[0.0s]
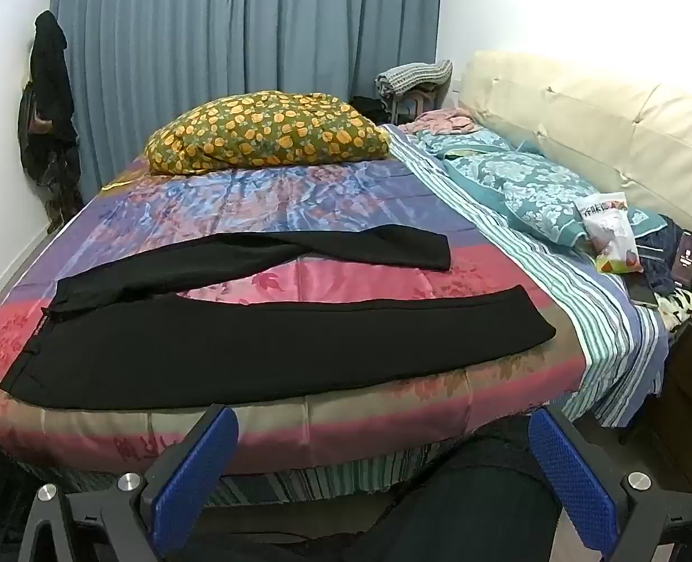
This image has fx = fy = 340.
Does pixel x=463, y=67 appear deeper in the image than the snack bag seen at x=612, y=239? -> yes
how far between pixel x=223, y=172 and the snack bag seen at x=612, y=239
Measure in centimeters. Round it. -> 122 centimetres
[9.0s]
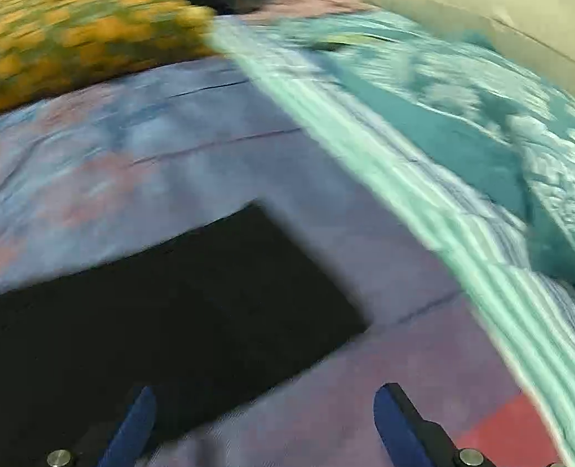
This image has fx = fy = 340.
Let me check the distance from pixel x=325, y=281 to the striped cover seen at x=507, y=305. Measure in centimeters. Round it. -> 12 centimetres
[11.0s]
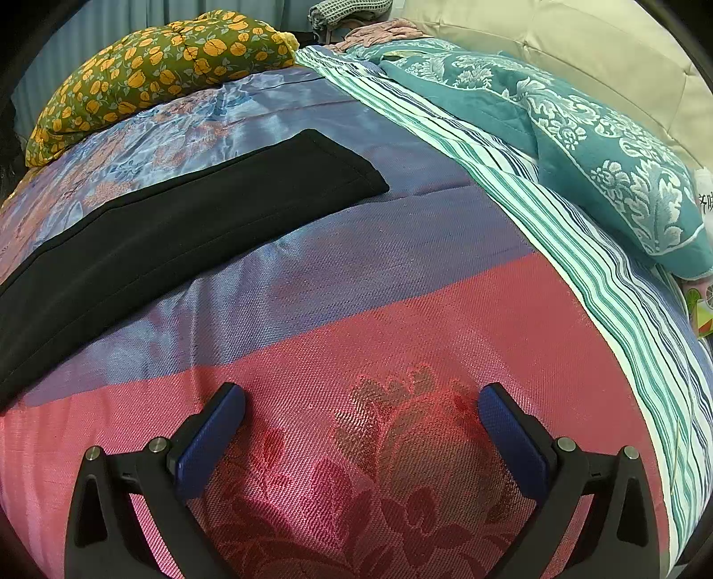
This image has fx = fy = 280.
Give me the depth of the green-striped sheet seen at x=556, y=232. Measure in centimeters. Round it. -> 16 centimetres
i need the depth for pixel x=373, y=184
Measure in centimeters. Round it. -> 17 centimetres
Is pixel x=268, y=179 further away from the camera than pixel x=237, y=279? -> yes
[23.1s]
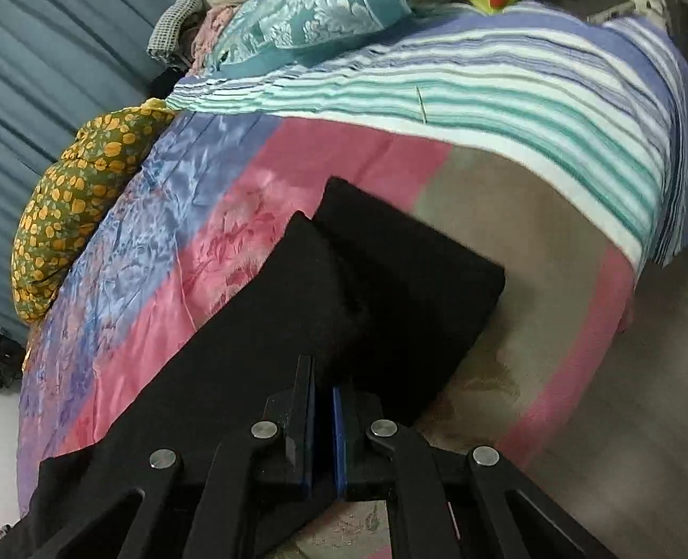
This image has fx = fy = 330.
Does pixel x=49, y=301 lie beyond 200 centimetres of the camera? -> no
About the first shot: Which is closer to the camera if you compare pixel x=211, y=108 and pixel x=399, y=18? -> pixel x=211, y=108
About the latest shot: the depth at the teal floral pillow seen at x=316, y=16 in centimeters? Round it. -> 30 centimetres
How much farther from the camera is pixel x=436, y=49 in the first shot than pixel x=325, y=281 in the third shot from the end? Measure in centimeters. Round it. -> 203 centimetres
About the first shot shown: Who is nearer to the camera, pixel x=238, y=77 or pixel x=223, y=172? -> pixel x=223, y=172
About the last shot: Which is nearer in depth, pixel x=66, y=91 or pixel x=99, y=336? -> pixel x=99, y=336
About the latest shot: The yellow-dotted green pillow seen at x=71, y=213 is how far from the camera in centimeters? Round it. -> 70 centimetres
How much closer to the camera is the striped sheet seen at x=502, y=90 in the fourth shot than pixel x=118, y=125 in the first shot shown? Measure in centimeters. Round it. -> 190 centimetres
